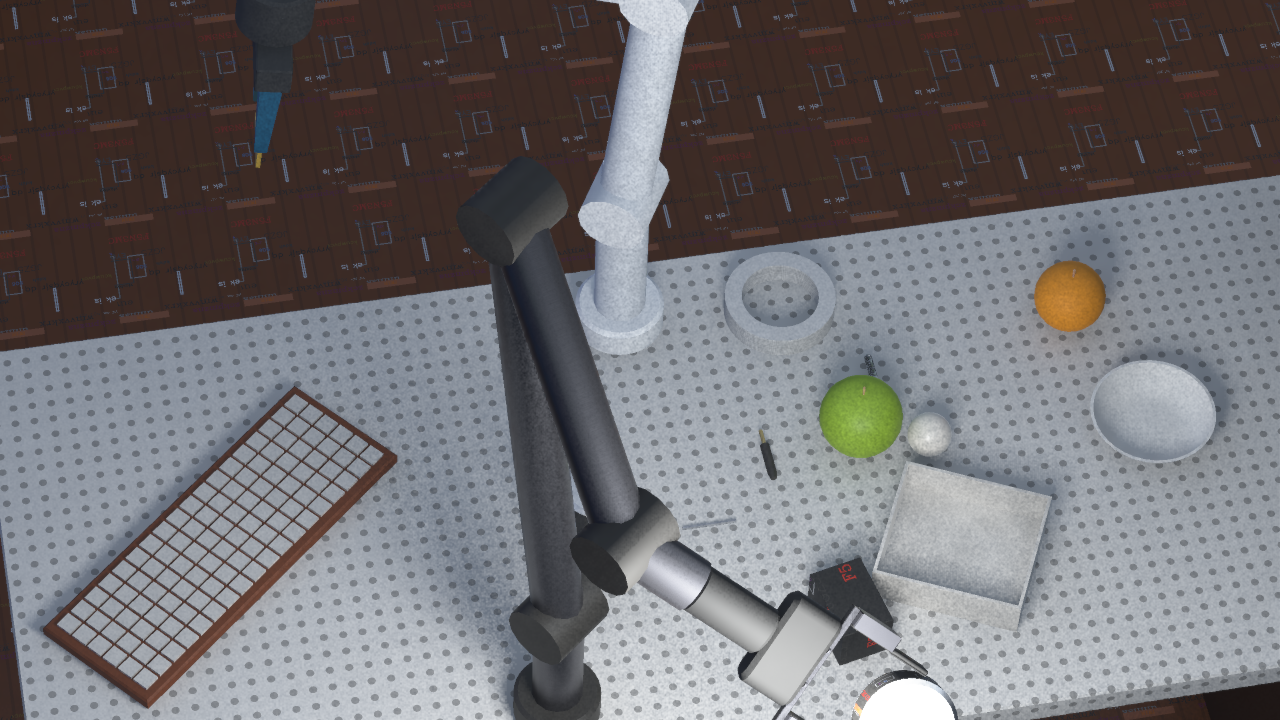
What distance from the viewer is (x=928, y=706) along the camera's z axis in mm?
3648

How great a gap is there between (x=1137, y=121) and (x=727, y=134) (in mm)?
534

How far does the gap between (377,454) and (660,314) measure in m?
0.316

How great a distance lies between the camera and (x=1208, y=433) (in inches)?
167.79

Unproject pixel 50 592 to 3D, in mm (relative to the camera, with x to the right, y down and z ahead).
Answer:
(-553, 218, 4150)

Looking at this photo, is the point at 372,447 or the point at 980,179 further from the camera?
the point at 980,179

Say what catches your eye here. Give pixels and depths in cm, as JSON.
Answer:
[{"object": "keyboard", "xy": [220, 547], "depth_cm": 416.5}, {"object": "tray", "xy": [961, 546], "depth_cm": 420.5}]

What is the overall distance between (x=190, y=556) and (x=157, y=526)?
0.160ft

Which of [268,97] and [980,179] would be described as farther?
[980,179]

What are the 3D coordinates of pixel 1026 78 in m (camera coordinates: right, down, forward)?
(0.505, -0.368, 5.776)

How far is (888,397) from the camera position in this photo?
166.36 inches

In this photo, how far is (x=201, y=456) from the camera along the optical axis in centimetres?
424.6

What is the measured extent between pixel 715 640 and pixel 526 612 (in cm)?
27.6

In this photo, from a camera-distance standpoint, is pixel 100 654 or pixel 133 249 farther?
pixel 133 249

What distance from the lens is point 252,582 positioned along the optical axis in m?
4.146

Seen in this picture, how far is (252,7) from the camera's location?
4128 mm

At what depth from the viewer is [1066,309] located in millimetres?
4316

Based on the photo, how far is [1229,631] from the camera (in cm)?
416.1
